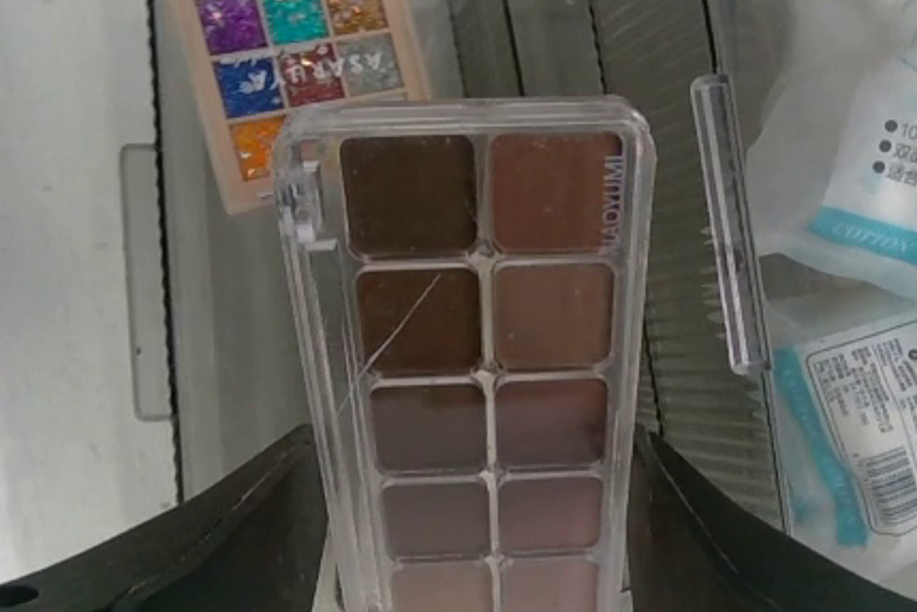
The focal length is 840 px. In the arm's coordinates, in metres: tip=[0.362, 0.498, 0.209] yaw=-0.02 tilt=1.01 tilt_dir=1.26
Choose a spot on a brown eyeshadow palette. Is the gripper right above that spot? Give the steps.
Brown eyeshadow palette: at (475, 407)
Where the gripper would land: (478, 446)
Offset right in the image ≈ -0.008 m
Offset up in the image ≈ 0.007 m
Image right, in the arm's axes = (cos(yaw), sin(yaw)) = (cos(-0.02), sin(-0.02)) = (1.000, -0.020)
Image up, in the arm's axes = (-sin(yaw), cos(yaw)) = (0.020, 1.000)
Move = offset right × image right + offset up × image up = -0.008 × (1.000, -0.020) + 0.007 × (0.020, 1.000) = (-0.008, 0.007) m
Goal = tip + move = (0.362, 0.498) + (-0.008, 0.007) = (0.354, 0.505) m
Distance to move = √((-0.008)² + 0.007²) = 0.011 m
Lined up (within 0.02 m)? 0.011 < 0.02, so yes
